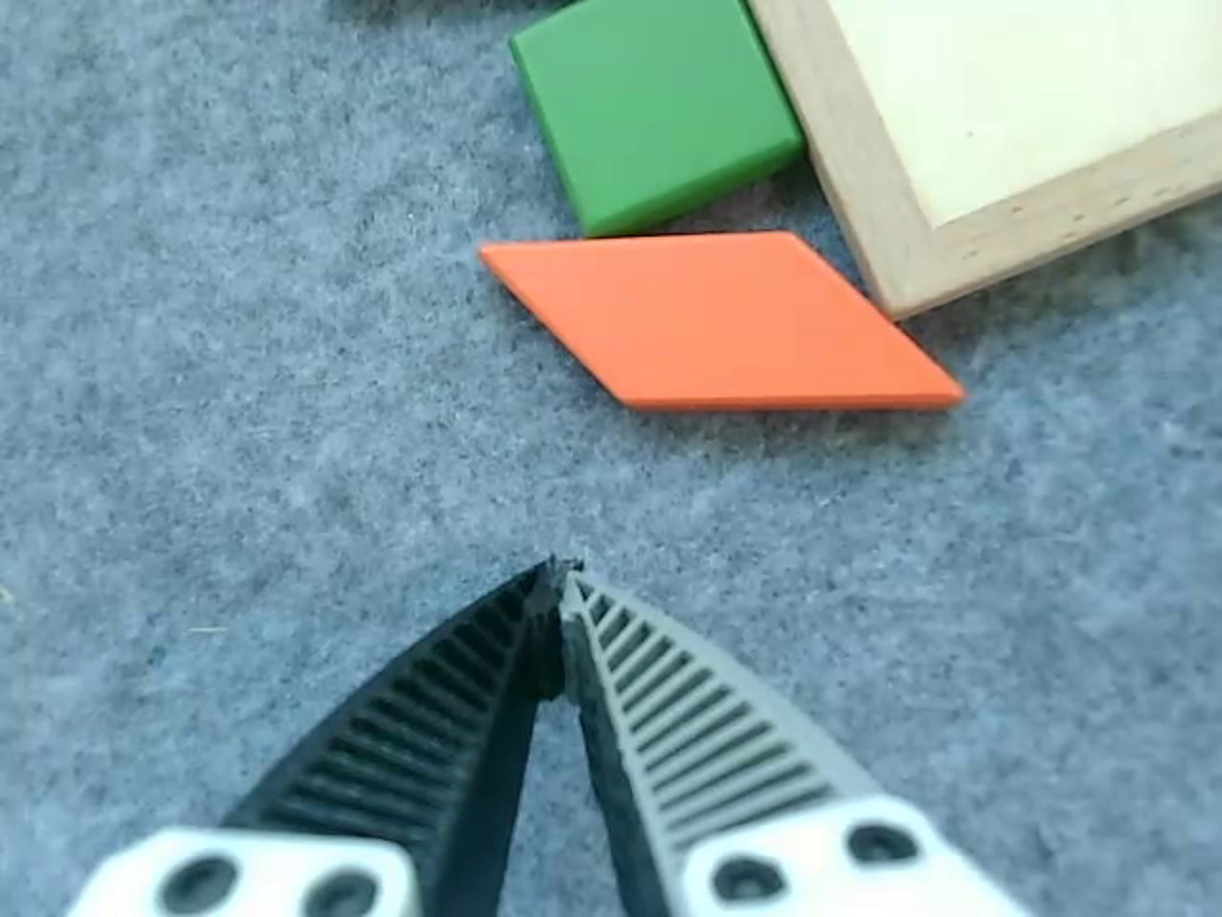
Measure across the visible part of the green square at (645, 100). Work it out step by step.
Actual size ≈ 3.4 cm
Opposite edges: (548, 141), (765, 50)
Size in pixels = sqrt((765 - 548)^2 + (141 - 50)^2) = 235 px
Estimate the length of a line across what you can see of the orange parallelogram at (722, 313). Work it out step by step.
Actual size ≈ 2.5 cm
Opposite edges: (722, 235), (722, 407)
Size in pixels = 407 - 235 = 172 px
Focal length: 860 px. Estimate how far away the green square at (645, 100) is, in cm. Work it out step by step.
Depth = focal length * actual size / size in pixels = 860 * 3.4 / 235 = 12.4 cm
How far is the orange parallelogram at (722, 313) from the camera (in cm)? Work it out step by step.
Depth = focal length * actual size / size in pixels = 860 * 2.5 / 172 = 12.5 cm
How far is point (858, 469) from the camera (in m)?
0.13
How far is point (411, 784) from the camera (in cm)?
8.8
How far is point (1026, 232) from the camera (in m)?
0.12
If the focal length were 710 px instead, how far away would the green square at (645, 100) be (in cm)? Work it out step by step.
Depth = focal length * actual size / size in pixels = 710 * 3.4 / 235 = 10.3 cm
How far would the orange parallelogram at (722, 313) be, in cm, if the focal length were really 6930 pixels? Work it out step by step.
Depth = focal length * actual size / size in pixels = 6930 * 2.5 / 172 = 100.7 cm
